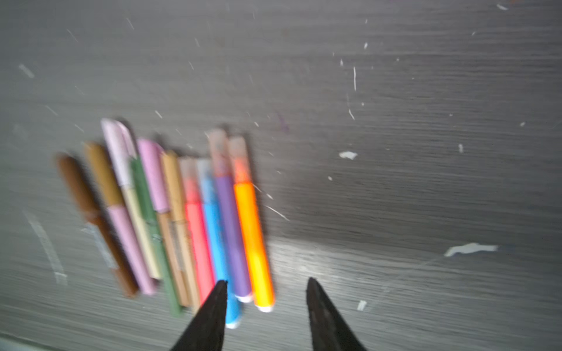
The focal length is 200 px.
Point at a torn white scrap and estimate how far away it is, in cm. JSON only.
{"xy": [471, 247], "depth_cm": 14.8}
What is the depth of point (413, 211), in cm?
15.3
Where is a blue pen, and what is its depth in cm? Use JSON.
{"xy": [211, 208], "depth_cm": 16.2}
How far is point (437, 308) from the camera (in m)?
0.152
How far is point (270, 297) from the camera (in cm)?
16.1
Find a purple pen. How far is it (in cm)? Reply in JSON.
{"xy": [217, 135], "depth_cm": 16.4}
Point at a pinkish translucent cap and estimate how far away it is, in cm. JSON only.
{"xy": [151, 150], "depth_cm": 16.5}
